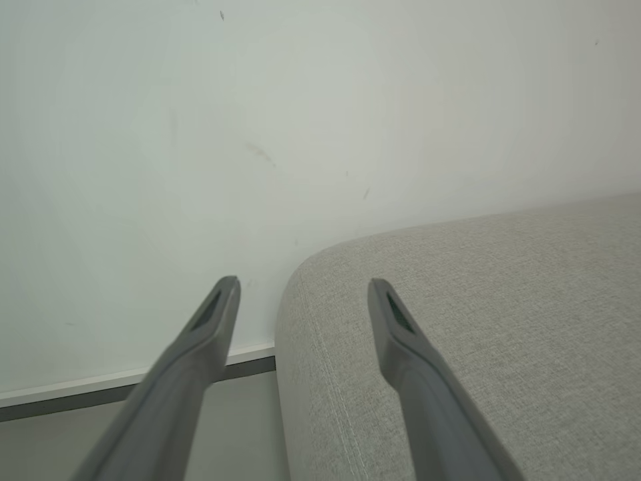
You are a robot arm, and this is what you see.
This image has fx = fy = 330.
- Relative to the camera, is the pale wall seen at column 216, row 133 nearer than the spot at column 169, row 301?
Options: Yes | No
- Yes
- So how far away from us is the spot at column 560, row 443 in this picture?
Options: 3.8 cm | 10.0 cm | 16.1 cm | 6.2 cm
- 16.1 cm
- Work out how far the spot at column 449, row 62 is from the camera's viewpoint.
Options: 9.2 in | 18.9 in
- 18.9 in
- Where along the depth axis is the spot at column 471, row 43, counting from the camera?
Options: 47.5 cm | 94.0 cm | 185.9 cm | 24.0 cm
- 47.5 cm
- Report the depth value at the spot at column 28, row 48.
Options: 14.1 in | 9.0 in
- 14.1 in
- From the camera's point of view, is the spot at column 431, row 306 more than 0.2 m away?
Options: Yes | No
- Yes
